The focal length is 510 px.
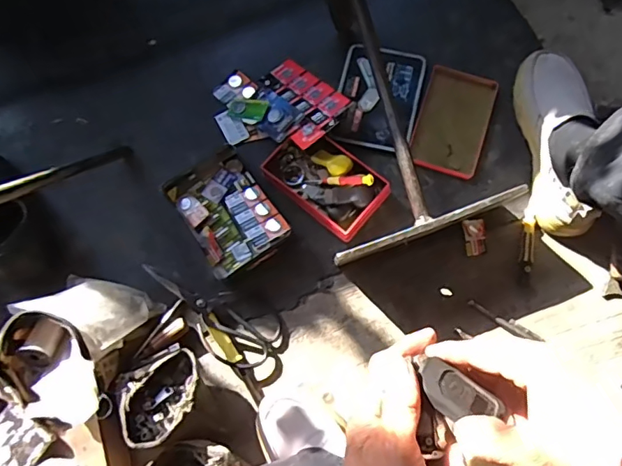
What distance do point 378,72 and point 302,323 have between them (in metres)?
0.335

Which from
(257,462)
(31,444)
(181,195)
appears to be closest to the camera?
(31,444)

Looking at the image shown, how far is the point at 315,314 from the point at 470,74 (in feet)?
1.332

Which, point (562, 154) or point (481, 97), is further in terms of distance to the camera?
point (481, 97)

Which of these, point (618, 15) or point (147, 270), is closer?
point (147, 270)

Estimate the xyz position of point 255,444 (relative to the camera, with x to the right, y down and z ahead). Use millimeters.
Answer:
(-68, 259, 631)

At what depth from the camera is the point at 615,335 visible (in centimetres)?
63.8

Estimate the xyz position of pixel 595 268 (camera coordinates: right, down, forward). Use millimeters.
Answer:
(375, 47, 654)

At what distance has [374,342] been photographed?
2.142 feet

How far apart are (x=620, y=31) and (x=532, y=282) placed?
405mm

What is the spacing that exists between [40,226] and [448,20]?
622 mm

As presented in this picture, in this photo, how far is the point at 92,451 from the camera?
574 millimetres

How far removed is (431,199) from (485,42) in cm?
24.9

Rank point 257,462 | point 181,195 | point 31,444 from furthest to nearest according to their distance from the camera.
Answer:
point 181,195 → point 257,462 → point 31,444

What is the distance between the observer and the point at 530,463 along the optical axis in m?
0.270

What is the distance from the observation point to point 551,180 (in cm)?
63.1

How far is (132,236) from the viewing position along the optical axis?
692 millimetres

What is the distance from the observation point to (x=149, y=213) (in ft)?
2.298

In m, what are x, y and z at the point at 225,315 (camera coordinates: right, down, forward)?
(-0.109, 0.106, 0.661)

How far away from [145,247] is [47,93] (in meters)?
0.282

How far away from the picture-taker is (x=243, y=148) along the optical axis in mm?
713

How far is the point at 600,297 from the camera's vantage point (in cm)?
64.9
